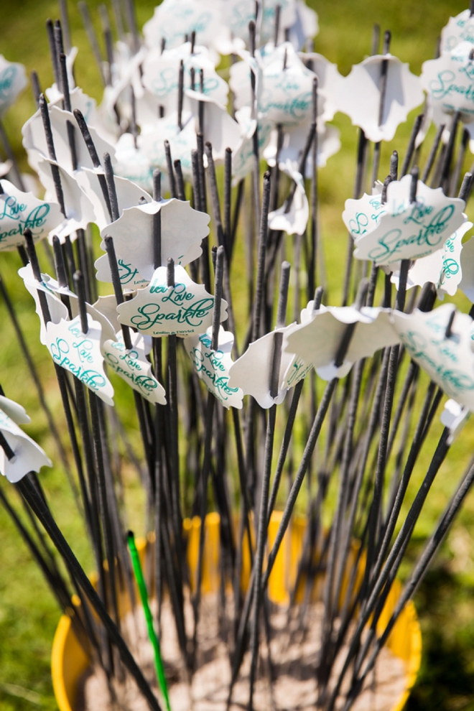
I'd like the real length of the die-cut paper tag at (410, 224), please. Use centimetres. Tell me briefly.
Answer:
6.1 cm.
distance camera the white card stock at (331, 334)
Use centimetres. Answer in a sentence.
Answer:
It's about 50.0 cm away.
